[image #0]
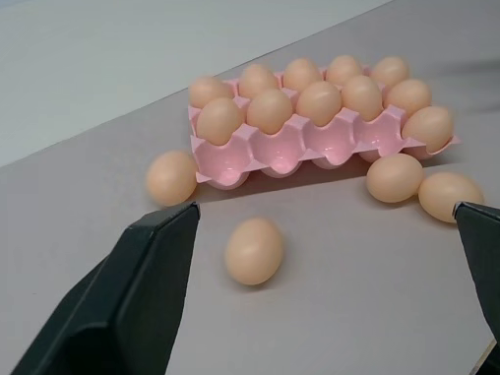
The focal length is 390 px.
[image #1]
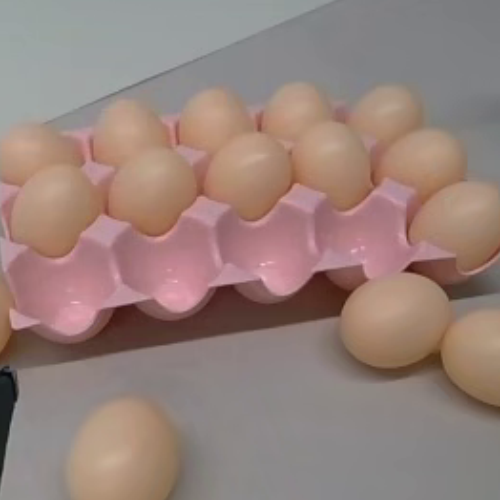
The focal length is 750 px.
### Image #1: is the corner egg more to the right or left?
right

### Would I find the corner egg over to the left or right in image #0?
right

